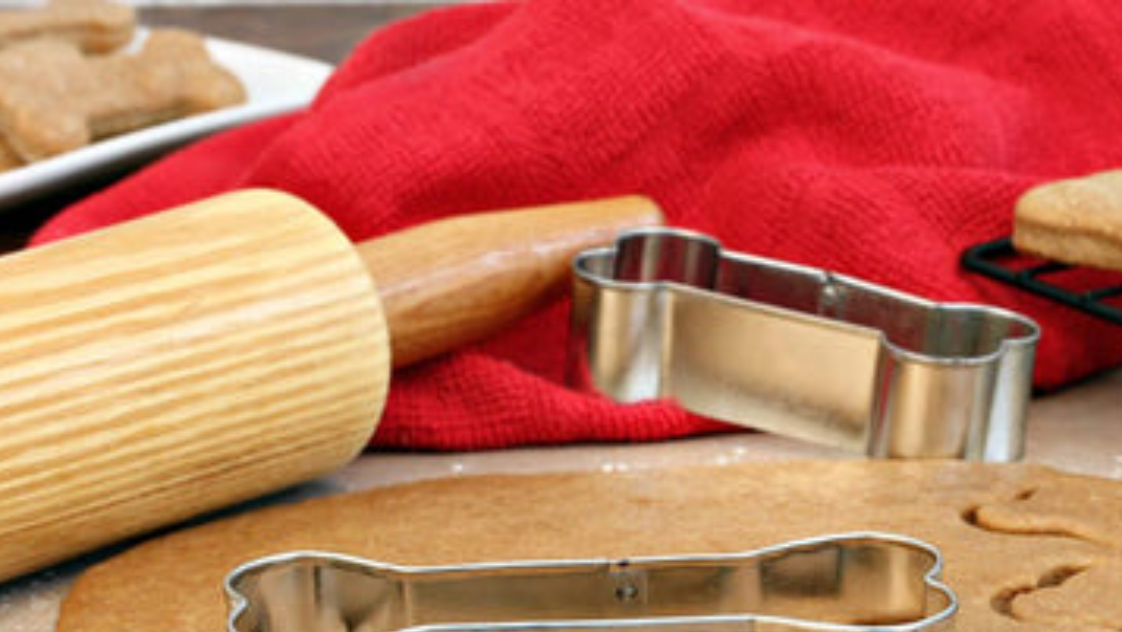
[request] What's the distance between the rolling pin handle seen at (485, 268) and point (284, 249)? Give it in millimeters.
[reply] 58 millimeters.
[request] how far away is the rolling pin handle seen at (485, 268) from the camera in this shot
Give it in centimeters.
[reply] 69.5 centimeters.
